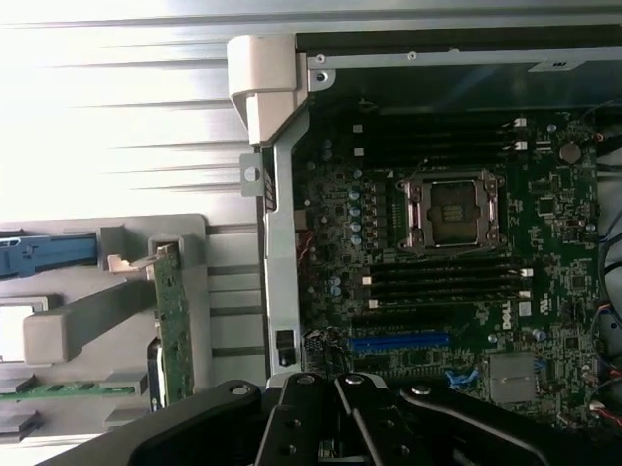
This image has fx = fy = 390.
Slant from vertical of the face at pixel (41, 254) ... 2°
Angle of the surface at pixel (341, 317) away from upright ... 87°
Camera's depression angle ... 88°
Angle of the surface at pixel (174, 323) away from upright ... 2°
